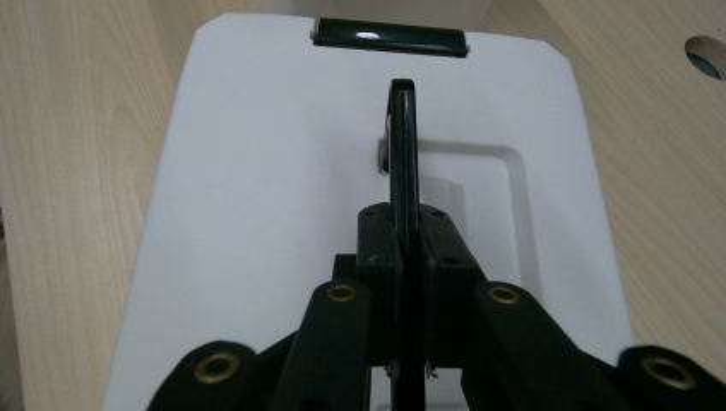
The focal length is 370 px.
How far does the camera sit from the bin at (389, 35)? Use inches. About 6.3 inches.
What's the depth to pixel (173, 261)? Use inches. Somewhere near 4.2 inches.
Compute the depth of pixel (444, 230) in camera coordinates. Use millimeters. 88 millimeters from the camera.
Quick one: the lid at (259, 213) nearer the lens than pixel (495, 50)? yes
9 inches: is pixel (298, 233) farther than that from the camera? no
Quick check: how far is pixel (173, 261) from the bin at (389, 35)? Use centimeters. The distance is about 12.4 centimeters.
